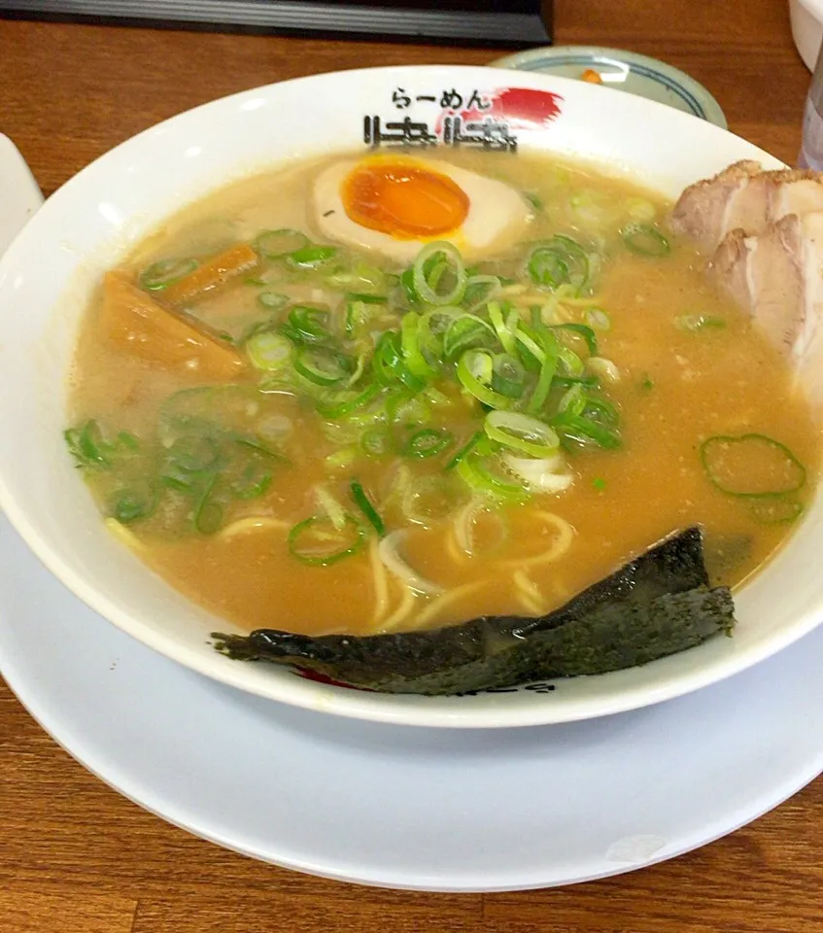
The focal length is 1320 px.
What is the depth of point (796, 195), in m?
0.33
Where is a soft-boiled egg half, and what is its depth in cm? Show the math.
Pixel: (416, 206)
Edges: (315, 196), (531, 218)
Apparent span = √((531 − 315)² + (218 − 196)²) = 217 px
Physical span ≈ 6.3 cm
Depth = focal length × physical span ÷ apparent span = 1320 × 6.3 ÷ 217 = 38.3 cm
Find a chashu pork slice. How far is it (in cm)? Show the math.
Pixel: (711, 204)
Edges: (684, 234), (749, 161)
Apparent span = √((749 − 684)² + (234 − 161)²) = 98 px
Physical span ≈ 2.7 cm
Depth = focal length × physical span ÷ apparent span = 1320 × 2.7 ÷ 98 = 36.4 cm
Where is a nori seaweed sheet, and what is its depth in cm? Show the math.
Pixel: (524, 643)
Edges: (221, 651), (730, 601)
Apparent span = √((730 − 221)² + (651 − 601)²) = 511 px
Physical span ≈ 10.2 cm
Depth = focal length × physical span ÷ apparent span = 1320 × 10.2 ÷ 511 = 26.3 cm
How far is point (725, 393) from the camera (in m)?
0.33
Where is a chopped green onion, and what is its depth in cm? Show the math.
Pixel: (751, 466)
Edges: (700, 455), (805, 477)
Apparent span = √((805 − 700)² + (477 − 455)²) = 107 px
Physical span ≈ 2.6 cm
Depth = focal length × physical span ÷ apparent span = 1320 × 2.6 ÷ 107 = 32.1 cm
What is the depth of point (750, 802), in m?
0.27
